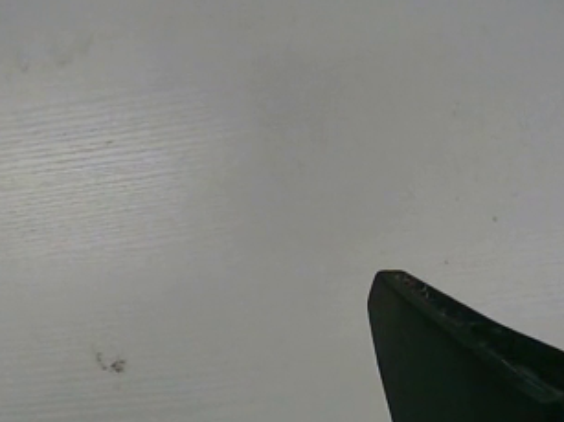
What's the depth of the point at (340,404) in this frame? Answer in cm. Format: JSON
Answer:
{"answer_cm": 40.0}
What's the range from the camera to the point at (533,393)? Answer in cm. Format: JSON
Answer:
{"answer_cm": 8.7}
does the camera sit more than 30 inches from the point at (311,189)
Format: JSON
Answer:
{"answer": false}
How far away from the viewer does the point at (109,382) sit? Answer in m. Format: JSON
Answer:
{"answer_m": 0.387}
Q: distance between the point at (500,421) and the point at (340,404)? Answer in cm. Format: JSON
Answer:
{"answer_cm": 31.5}
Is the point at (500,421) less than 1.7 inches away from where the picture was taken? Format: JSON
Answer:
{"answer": false}
